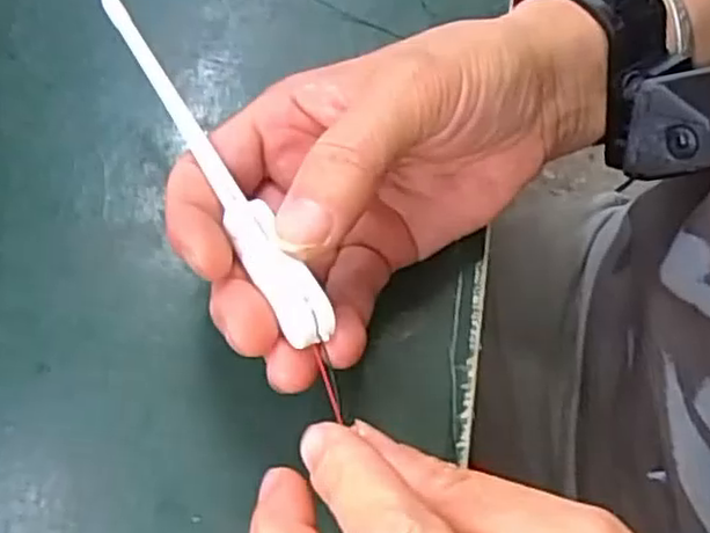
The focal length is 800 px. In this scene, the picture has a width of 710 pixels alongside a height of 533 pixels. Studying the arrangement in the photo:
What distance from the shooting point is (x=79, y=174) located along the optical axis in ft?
0.949

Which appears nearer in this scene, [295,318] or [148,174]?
[295,318]

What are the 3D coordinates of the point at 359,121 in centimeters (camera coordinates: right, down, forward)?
(0.1, -3.9, 21.6)

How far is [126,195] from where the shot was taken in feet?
0.941

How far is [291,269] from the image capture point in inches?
8.37

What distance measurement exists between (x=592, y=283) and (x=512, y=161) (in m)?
0.212

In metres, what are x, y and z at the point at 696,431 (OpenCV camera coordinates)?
(0.129, 0.062, 0.312)

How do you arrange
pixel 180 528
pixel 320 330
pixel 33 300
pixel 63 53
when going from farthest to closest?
pixel 63 53
pixel 33 300
pixel 180 528
pixel 320 330

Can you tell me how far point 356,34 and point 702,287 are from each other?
0.535ft

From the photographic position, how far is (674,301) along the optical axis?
0.303 m

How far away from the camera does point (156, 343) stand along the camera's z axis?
0.868 feet

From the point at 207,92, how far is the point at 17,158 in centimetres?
7.4

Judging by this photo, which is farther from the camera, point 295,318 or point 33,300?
point 33,300

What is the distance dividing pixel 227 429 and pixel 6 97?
0.155m

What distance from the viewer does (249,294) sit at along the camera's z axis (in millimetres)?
213

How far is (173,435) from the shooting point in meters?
0.255

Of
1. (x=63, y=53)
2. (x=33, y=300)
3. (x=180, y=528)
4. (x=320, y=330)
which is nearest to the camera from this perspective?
(x=320, y=330)

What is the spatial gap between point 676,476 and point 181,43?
0.830 feet

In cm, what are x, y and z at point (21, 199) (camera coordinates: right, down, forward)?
(-11.9, -2.4, 28.3)

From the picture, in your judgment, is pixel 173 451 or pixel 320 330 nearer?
pixel 320 330

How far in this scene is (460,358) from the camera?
270mm

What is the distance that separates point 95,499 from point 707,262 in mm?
213

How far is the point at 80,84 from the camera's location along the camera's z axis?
12.01 inches
